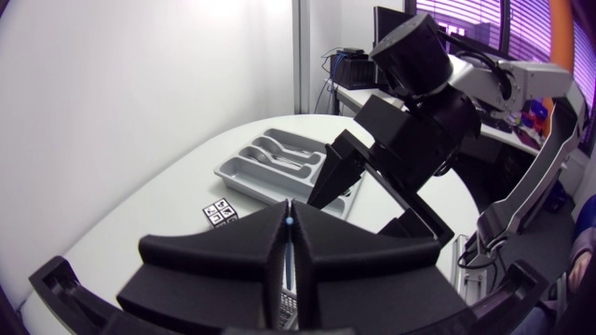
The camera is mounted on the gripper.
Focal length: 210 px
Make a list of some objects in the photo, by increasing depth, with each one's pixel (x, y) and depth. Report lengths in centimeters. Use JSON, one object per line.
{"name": "black and white cube", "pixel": [220, 213], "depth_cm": 42.1}
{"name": "gray cutlery tray", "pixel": [277, 166], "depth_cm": 62.1}

